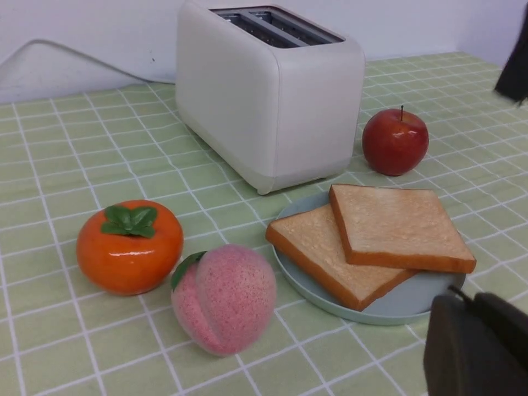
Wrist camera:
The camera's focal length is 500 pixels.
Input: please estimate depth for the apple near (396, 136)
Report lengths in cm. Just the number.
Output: 59
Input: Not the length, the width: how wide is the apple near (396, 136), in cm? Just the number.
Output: 8
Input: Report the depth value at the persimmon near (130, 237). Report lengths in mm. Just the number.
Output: 394
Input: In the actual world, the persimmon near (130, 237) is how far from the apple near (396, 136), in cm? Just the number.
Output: 34
